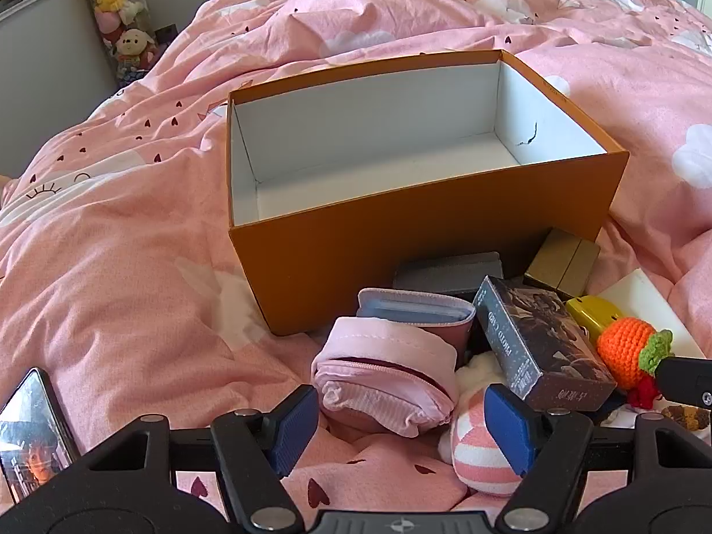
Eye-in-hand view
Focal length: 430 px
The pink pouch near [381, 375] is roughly 7.8 cm across.
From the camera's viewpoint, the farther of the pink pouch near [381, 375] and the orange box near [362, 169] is the orange box.
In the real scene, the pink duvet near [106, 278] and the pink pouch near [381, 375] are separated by 19.9 cm, point to point.
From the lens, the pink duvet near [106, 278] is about 24.2 cm away.
